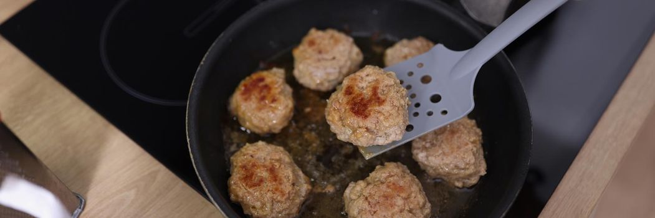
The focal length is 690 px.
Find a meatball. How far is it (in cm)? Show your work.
Location: (369, 108)
Opposite edges: (330, 127), (406, 90)
Size in pixels = √((406 − 330)² + (127 − 90)²) = 85 px
Real size ≈ 6.0 cm
Depth = focal length × real size ÷ size in pixels = 690 × 6.0 ÷ 85 = 48.7 cm
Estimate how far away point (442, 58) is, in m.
0.529
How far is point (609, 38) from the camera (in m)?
0.585
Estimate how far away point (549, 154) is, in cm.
53.4
